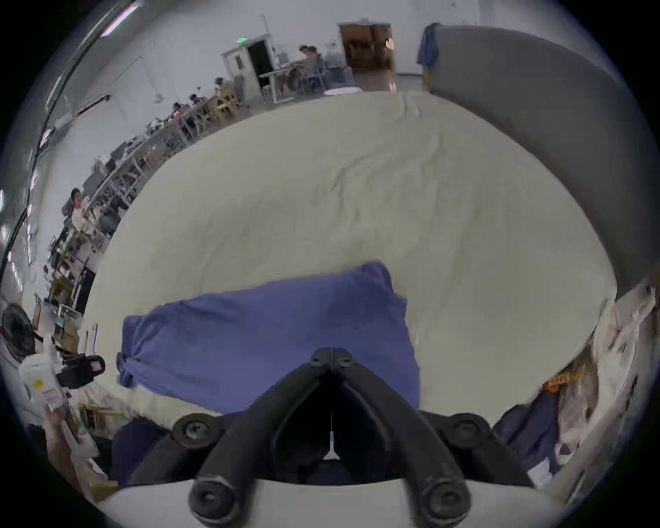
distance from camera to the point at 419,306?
The point at 419,306 appears at a camera distance of 9.1 inches.
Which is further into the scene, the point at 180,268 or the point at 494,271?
Measured from the camera, the farther of the point at 180,268 and the point at 494,271 is the point at 180,268.
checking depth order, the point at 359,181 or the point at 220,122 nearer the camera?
In the depth comparison of the point at 359,181 and the point at 220,122, the closer one is the point at 359,181.
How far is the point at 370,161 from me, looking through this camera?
In this image, the depth of the point at 370,161 is roughly 16.2 inches.
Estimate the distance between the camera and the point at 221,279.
From where the picture was taken, the point at 221,279 is about 12.2 inches away.
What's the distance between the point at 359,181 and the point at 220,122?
The straight-line distance between the point at 359,181 and the point at 220,122 is 213.7 inches.
